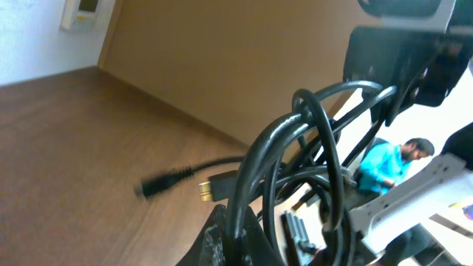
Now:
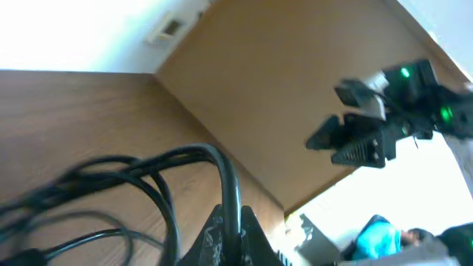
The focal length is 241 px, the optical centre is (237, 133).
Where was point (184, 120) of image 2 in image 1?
[146, 105]
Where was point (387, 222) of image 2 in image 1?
[385, 142]
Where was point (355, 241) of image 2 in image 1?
[359, 167]
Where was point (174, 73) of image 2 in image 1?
[118, 57]
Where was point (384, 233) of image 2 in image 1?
[384, 152]
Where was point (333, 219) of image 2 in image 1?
hidden
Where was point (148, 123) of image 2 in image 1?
[99, 123]
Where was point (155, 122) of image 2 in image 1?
[109, 119]
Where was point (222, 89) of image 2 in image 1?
[177, 58]
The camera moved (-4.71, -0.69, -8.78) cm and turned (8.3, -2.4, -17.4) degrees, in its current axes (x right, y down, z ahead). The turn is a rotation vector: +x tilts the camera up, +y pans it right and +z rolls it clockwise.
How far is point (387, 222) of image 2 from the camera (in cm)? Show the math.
In image 1: (385, 142)
Lens distortion: small
With the camera's turn undone = (385, 142) rotated by (-8.3, 2.4, 17.4) degrees = (388, 226)
Shift in y = 226 - 222 = 4 px, too small to triangulate
Depth by eye: about 239.6 cm
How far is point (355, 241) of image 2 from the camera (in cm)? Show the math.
In image 1: (359, 167)
Lens distortion: small
With the camera's turn undone = (359, 167) rotated by (-8.3, 2.4, 17.4) degrees = (355, 244)
Shift in y = 244 - 241 = 3 px, too small to triangulate
Depth by eye: about 236.5 cm
